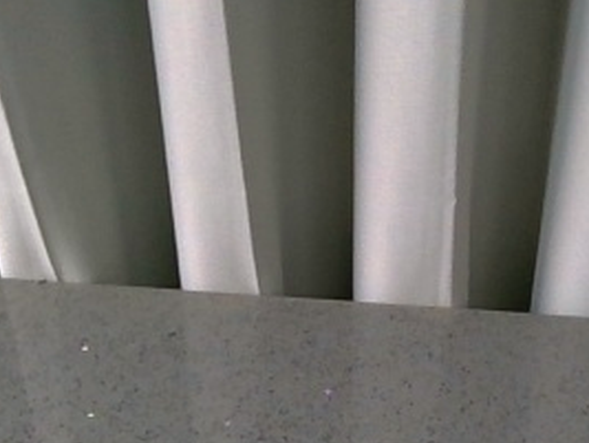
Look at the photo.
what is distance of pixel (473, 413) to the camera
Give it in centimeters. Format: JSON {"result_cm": 51}
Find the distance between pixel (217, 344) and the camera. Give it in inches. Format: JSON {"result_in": 23}
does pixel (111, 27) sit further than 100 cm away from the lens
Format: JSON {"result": false}
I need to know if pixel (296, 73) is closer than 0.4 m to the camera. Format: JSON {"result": false}
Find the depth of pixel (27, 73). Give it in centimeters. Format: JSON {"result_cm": 59}
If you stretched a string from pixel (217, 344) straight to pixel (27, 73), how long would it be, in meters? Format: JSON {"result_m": 0.21}
